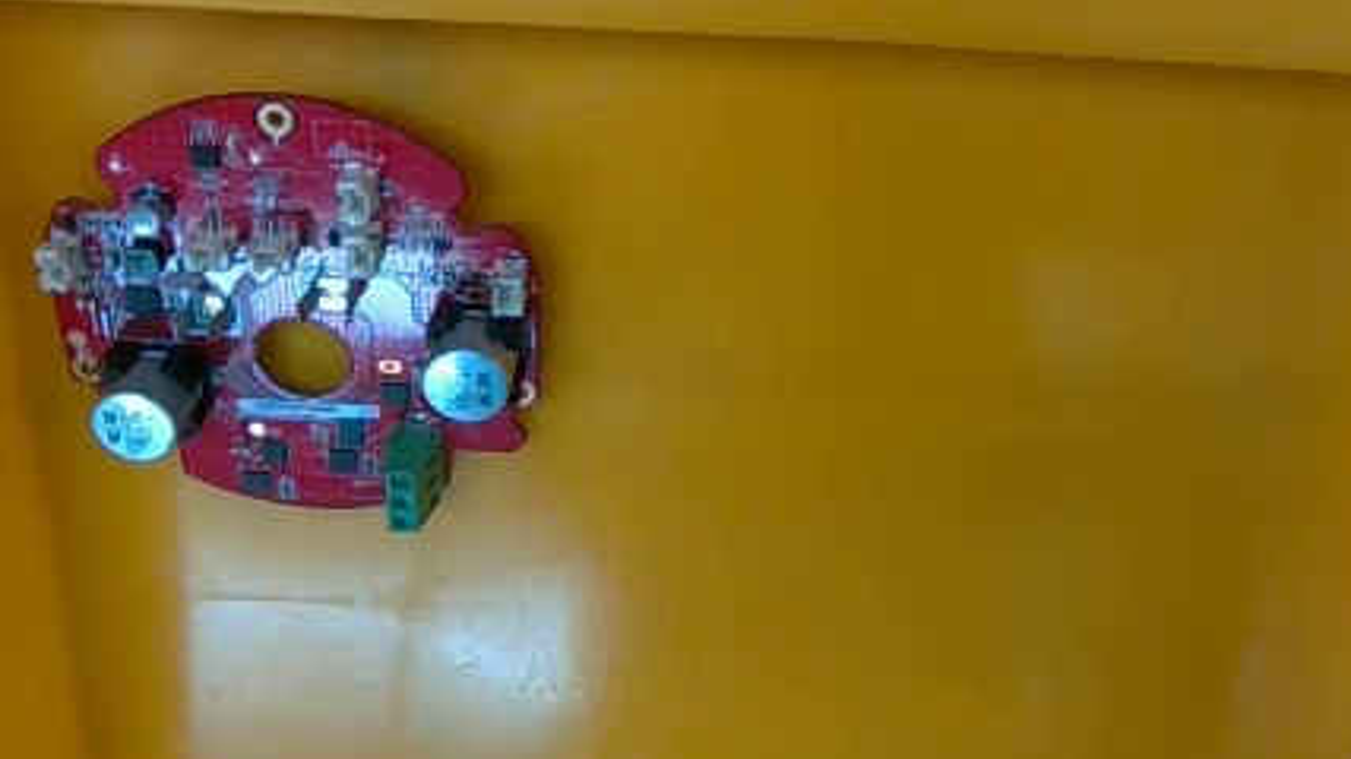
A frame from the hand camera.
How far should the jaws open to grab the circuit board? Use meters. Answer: ~0.090 metres.
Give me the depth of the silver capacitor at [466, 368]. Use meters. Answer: ~0.222 metres.
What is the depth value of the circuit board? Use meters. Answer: ~0.225 metres.
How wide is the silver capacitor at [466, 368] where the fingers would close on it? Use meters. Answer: ~0.015 metres.
